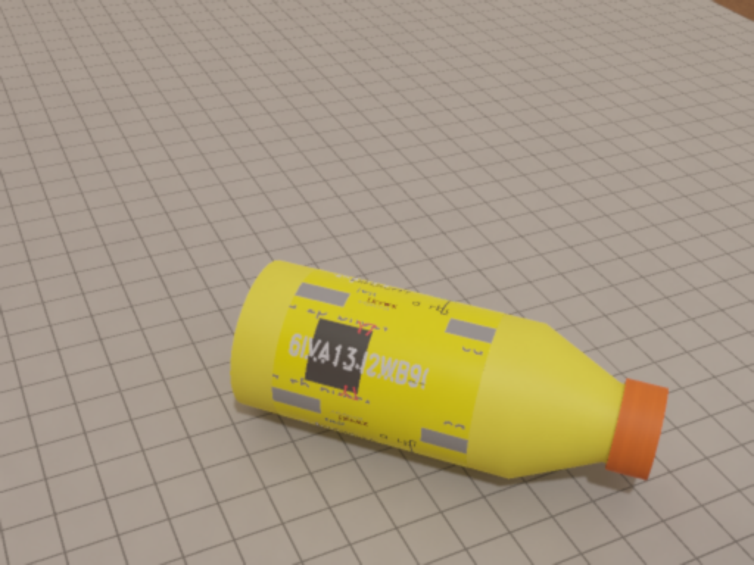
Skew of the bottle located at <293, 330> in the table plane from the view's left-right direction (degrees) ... 19
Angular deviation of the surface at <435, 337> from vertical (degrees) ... 69
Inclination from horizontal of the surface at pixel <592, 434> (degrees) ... 70
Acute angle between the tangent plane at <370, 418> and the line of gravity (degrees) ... 3
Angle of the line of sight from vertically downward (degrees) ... 54
